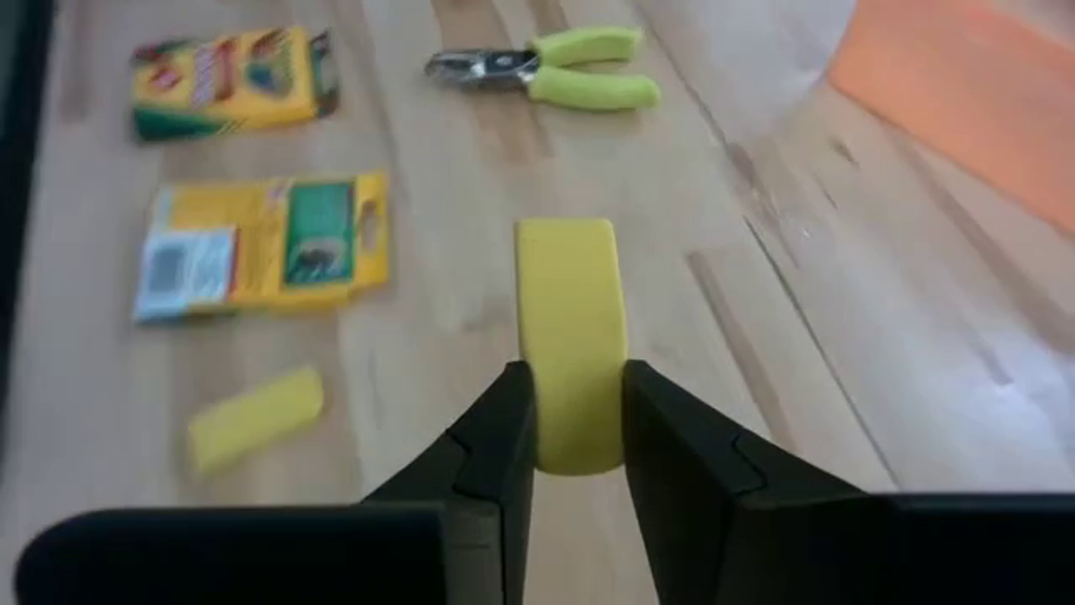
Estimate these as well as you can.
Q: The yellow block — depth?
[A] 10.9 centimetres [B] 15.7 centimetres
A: A
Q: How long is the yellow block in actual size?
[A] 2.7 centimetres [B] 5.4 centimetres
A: B
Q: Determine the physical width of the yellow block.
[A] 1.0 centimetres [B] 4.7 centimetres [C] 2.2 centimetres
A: C
